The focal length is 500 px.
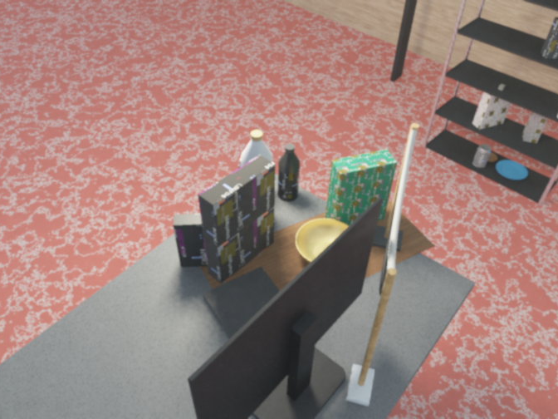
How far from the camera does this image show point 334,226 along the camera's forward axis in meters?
1.48

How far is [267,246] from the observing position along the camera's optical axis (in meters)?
1.46

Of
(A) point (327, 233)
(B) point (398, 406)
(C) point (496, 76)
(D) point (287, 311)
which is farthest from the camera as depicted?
(C) point (496, 76)

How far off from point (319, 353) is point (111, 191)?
1.81 meters

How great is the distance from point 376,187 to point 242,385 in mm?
742

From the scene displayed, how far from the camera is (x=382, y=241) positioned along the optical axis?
146.6 cm

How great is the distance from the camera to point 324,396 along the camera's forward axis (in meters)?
1.13

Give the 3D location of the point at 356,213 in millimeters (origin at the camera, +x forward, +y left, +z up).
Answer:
(1488, -230, -11)

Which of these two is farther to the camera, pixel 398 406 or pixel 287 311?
pixel 398 406

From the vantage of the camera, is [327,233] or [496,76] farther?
[496,76]

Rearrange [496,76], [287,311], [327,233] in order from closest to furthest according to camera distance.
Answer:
[287,311]
[327,233]
[496,76]

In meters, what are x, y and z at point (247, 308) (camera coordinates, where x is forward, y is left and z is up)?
(1.285, 0.081, -0.253)

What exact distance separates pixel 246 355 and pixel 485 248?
1906 mm

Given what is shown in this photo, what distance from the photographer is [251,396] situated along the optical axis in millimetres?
960

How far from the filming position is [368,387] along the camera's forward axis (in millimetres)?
1145

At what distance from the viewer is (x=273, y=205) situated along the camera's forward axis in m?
1.37

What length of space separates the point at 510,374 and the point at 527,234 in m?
0.82

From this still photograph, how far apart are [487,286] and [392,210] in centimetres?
112.5

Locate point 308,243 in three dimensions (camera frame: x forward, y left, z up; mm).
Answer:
(1463, -86, -98)

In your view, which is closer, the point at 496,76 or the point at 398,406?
the point at 398,406

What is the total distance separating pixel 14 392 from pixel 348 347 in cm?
77.5

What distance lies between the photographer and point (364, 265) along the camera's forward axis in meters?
1.14

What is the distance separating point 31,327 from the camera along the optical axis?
2.08 meters
